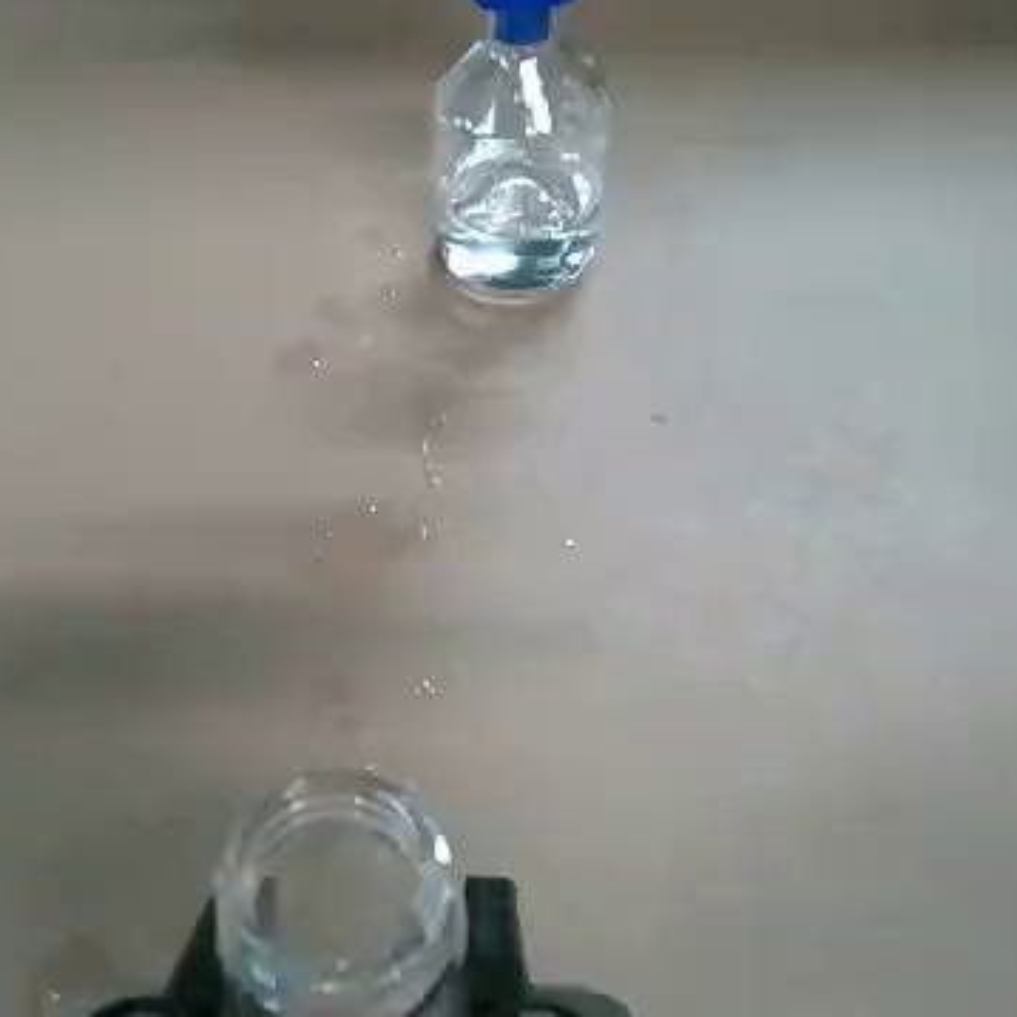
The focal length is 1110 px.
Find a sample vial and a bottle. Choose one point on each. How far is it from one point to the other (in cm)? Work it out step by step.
Sample vial: pixel (342, 938), depth ~ 13.4 cm
Bottle: pixel (515, 132), depth ~ 34.1 cm
Offset in the image plane ~ 18.6 cm
Depth offset = 34.1 - 13.4 = 20.7 cm
Distance = sqrt(offset in the image plane**2 + depth offset**2) = sqrt(18.6**2 + 20.7**2) = 27.8 cm
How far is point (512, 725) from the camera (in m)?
0.296
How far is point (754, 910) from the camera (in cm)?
26.5
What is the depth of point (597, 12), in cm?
48.5
